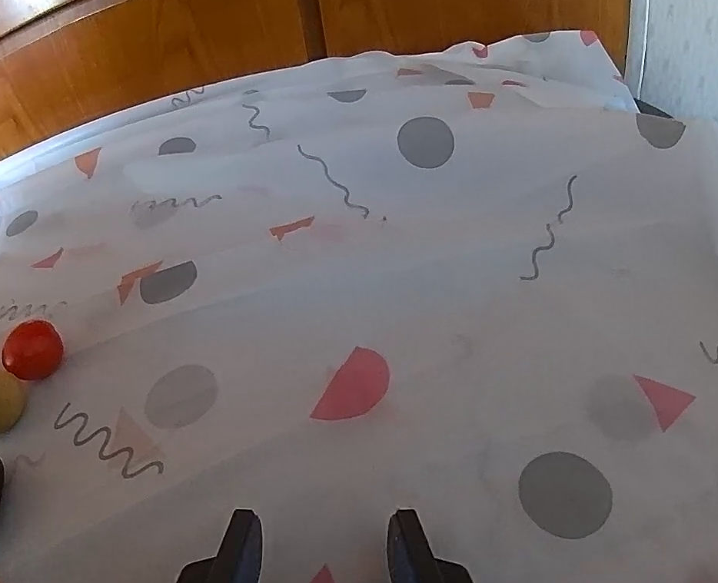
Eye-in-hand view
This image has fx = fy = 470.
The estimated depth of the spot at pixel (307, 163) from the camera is 275 millimetres.
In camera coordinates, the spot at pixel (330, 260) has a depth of 220 millimetres.
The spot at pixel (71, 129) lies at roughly 410 millimetres from the camera.
